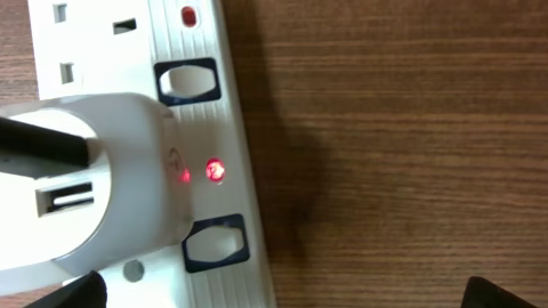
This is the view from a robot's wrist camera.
**Question:** is the surface at (352, 302) closer than 20 cm to the camera
**Answer:** yes

**Question:** Find the distance between the surface at (493, 140) and the camera.
**Answer:** 12.8 cm

**Question:** How much distance separates the camera from the surface at (19, 154)?
**Answer:** 7.0 cm

**Question:** how far away is the surface at (283, 53) from the surface at (183, 58)
**Answer:** 3.9 cm

